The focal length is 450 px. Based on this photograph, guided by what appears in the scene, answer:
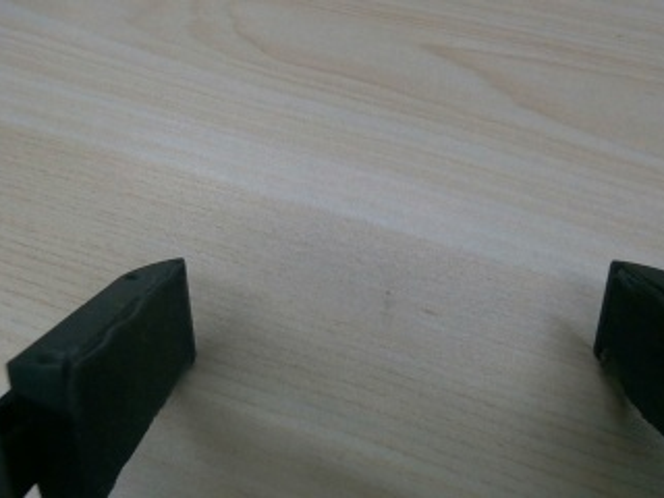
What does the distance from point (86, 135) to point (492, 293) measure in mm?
122

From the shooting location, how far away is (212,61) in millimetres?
148

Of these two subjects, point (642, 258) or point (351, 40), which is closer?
point (642, 258)

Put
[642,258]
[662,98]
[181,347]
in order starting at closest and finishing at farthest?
[181,347]
[642,258]
[662,98]

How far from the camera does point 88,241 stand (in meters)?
0.119

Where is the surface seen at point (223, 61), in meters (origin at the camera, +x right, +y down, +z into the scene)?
(-0.035, -0.061, 0.147)

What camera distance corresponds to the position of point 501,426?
0.306 feet

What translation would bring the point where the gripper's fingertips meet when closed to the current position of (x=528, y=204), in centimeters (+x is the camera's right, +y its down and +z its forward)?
(3.8, -1.8, 0.6)

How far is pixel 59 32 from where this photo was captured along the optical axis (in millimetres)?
157

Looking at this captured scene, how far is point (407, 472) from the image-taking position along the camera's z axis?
90 millimetres

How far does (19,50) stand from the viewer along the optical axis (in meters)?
0.154

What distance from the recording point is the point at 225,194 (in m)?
0.124

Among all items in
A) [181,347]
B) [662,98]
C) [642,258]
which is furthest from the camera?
[662,98]

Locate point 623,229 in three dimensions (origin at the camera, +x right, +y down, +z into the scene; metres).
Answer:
(0.076, -0.005, 0.113)

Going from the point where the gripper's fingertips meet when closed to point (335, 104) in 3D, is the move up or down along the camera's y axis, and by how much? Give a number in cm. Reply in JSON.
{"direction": "up", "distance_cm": 5.0}

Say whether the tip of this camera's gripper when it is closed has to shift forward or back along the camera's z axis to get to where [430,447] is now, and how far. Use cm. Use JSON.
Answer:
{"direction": "back", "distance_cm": 2.0}

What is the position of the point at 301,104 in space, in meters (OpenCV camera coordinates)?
(-0.009, -0.044, 0.137)

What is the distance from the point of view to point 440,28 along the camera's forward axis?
0.151 metres

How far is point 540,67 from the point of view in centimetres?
14.1

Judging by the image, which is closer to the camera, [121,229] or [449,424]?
[449,424]

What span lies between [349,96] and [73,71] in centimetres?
9.0

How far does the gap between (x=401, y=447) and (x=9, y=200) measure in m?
0.120

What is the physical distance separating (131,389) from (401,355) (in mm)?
56

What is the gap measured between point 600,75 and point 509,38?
0.032 m

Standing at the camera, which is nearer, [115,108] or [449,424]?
[449,424]

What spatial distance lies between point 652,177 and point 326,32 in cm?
11.0

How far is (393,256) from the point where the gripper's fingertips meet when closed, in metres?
0.005
